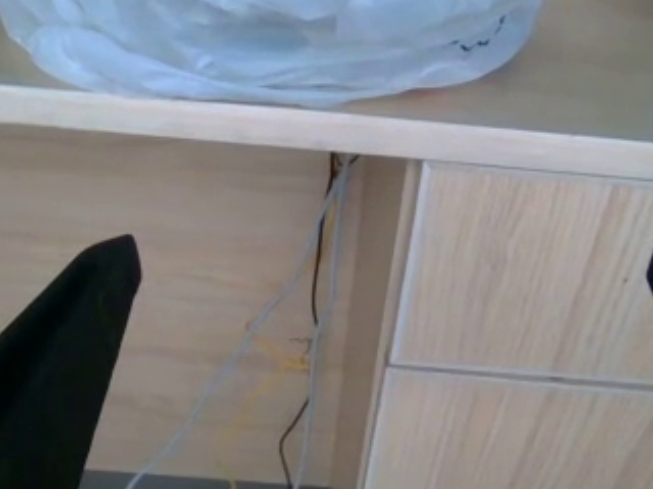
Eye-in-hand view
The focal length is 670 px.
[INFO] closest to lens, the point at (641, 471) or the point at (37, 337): point at (37, 337)
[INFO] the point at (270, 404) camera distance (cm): 101.8
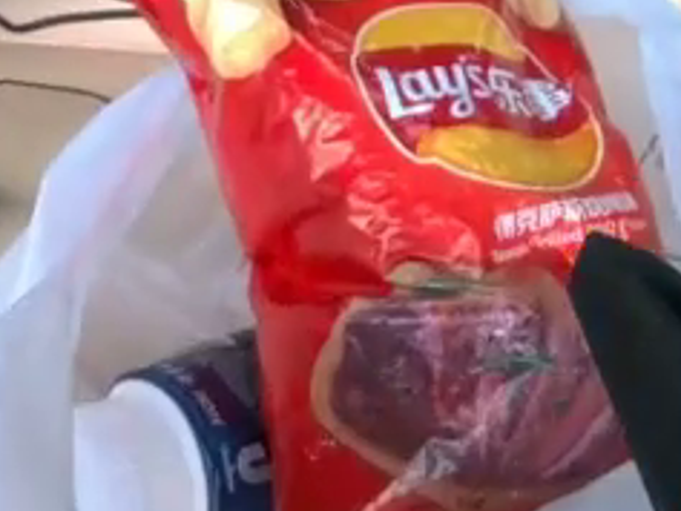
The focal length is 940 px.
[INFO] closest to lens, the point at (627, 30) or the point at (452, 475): point at (452, 475)
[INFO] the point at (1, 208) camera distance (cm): 45.1
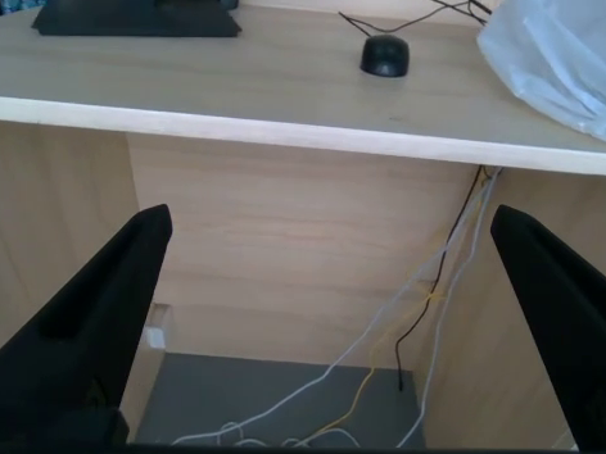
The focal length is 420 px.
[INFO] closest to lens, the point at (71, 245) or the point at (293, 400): point at (71, 245)
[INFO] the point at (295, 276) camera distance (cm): 96.3
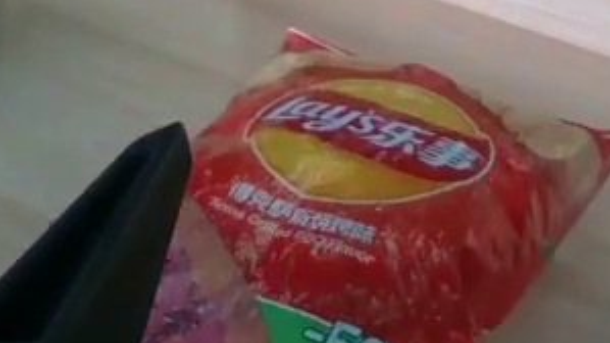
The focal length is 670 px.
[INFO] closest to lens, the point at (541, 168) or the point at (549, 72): point at (541, 168)
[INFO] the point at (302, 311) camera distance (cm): 16.5
